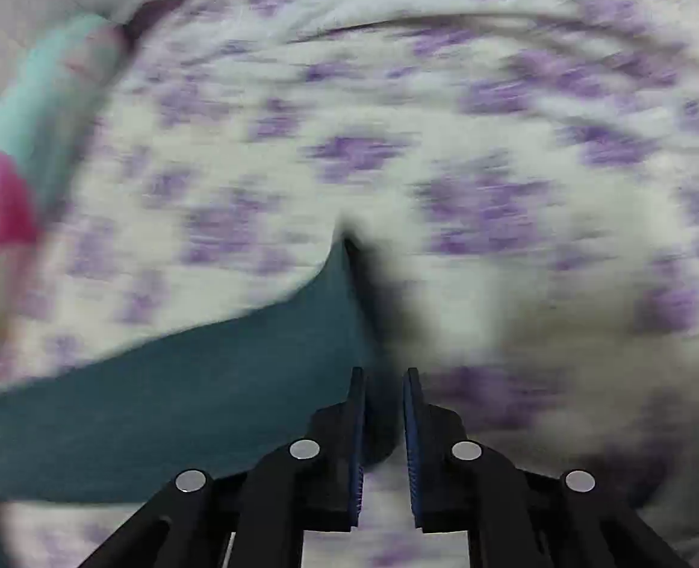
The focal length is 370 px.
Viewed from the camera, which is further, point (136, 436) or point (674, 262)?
point (136, 436)

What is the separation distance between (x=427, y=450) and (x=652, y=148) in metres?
0.201

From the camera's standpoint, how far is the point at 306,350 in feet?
0.542

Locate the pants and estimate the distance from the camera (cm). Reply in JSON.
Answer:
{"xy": [173, 406], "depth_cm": 17.7}

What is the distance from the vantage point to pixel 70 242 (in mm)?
269

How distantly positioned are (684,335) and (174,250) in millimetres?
288

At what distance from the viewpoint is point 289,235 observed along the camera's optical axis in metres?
0.196

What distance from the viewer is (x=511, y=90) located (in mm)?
177

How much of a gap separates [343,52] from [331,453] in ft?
0.760

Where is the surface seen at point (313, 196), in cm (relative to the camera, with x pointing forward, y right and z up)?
(20.1, -2.0, 4.8)

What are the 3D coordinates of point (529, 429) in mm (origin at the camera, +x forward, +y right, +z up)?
(129, 72, -59)

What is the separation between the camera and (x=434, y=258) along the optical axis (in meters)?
0.167

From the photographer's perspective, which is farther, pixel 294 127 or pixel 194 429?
pixel 294 127

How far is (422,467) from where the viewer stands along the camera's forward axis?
7.6 centimetres

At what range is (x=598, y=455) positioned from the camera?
0.116m

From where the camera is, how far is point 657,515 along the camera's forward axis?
96mm

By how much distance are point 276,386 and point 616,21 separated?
0.960ft

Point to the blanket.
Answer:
(22, 165)

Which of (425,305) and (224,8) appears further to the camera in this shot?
(224,8)
